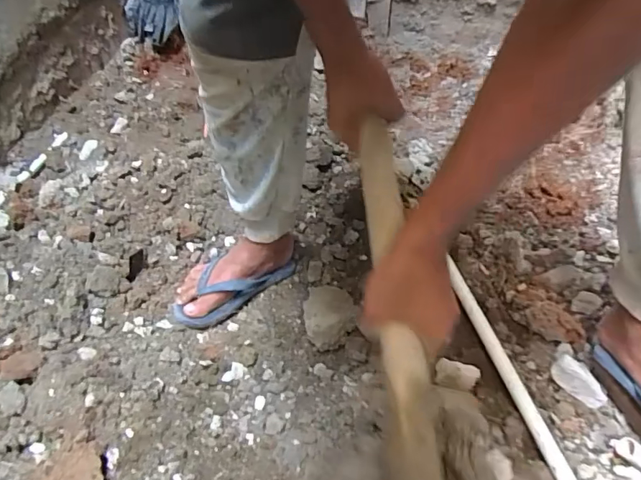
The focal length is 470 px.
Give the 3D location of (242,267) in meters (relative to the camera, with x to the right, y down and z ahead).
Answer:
(-0.139, 0.049, 0.841)

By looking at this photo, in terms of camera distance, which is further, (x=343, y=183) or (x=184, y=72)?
(x=184, y=72)

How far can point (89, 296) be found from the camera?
0.820 meters

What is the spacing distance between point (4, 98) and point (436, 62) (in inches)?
45.37

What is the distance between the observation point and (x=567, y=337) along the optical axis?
73.5 centimetres

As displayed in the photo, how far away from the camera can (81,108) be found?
1250 mm

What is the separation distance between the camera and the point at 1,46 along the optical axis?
3.356 feet

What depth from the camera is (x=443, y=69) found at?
4.669ft

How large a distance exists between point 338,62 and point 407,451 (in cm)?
38.3

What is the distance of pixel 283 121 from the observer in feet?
2.174

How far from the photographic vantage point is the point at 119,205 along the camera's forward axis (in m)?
0.952

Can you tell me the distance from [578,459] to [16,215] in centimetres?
109.9

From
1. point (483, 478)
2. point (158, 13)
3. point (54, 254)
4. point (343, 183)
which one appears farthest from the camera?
point (158, 13)

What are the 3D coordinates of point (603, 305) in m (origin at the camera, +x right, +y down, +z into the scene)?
(0.460, 0.105, 0.765)

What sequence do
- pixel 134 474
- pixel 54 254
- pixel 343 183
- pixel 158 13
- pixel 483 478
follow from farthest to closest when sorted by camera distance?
1. pixel 158 13
2. pixel 343 183
3. pixel 54 254
4. pixel 134 474
5. pixel 483 478

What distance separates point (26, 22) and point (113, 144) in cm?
33.4

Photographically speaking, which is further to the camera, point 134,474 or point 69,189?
point 69,189

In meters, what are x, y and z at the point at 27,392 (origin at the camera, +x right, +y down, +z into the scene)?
(-0.422, 0.220, 0.680)

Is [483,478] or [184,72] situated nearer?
[483,478]

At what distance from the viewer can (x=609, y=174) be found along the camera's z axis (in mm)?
1030

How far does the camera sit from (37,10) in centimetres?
110.2

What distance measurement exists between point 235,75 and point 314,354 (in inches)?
18.37

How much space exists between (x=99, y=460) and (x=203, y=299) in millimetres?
300
